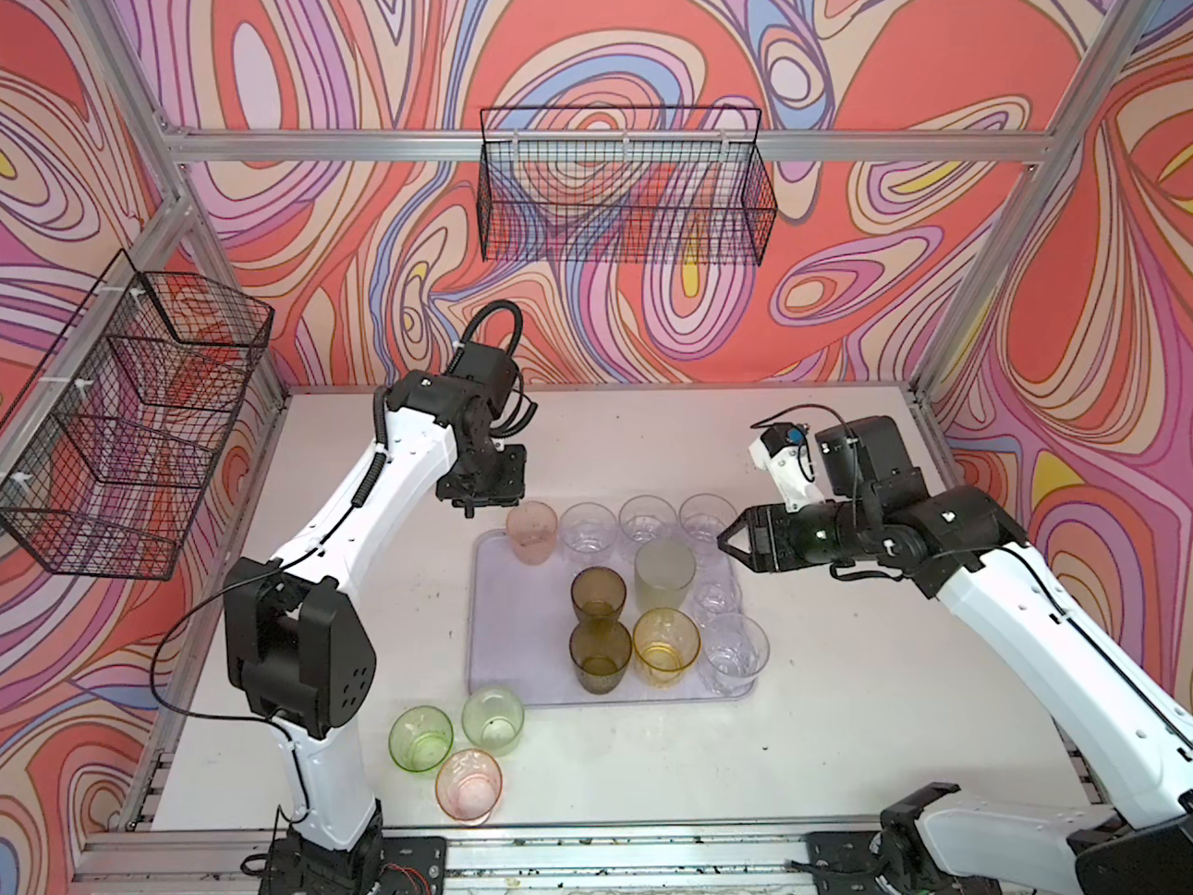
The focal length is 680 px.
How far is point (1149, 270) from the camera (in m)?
0.784
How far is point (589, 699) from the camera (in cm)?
86.8
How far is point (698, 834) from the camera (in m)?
0.787
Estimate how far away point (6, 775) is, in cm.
66.6
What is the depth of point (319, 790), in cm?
57.6
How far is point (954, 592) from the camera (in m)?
0.505
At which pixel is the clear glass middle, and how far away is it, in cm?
(588, 530), 99.3 cm
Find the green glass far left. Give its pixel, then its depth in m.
(421, 737), 0.838 m
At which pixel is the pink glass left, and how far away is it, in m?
(468, 785), 0.810 m
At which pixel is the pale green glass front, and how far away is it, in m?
(666, 568), 0.875 m
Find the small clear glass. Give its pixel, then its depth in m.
(717, 595), 0.931 m
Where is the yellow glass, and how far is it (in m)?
(666, 643), 0.906 m
